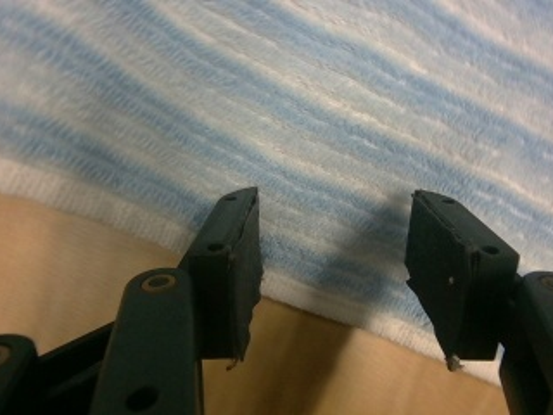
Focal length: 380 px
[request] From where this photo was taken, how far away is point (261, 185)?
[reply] 4.8in.
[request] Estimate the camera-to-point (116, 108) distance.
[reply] 4.7in.
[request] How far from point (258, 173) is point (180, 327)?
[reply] 2.7in.
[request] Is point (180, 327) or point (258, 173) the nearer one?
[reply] Point (180, 327).
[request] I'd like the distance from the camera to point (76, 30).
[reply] 4.6in.
